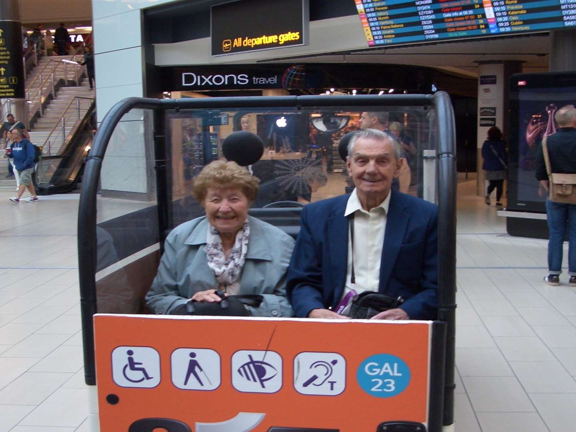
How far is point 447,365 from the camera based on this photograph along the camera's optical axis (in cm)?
224

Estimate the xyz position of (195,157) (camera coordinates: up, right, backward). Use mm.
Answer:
(303, -480, -3439)

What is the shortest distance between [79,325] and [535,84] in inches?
240

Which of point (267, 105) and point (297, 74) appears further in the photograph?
point (297, 74)

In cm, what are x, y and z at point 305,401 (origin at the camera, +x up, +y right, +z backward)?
(-59, 6, -214)

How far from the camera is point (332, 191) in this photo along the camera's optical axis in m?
3.35

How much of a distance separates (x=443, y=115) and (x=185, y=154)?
1526mm

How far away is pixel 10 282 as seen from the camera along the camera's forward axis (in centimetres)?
648

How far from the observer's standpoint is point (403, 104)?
3.07 metres

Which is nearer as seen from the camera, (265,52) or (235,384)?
(235,384)

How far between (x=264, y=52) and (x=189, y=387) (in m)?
8.82

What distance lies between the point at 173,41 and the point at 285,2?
2.92 meters

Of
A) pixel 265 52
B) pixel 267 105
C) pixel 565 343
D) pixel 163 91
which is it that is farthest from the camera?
pixel 163 91

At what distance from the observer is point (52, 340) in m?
4.70

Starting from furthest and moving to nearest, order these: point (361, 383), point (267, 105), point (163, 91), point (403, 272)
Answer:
1. point (163, 91)
2. point (267, 105)
3. point (403, 272)
4. point (361, 383)

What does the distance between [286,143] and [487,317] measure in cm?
268

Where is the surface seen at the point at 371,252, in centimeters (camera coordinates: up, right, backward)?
(-14, 33, -264)

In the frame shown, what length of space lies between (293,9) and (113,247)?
751 cm

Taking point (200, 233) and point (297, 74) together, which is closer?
point (200, 233)

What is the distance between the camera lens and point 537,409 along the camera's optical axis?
356cm

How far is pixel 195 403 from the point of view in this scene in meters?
2.18

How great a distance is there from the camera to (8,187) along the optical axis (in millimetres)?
16557

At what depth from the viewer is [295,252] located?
277 centimetres
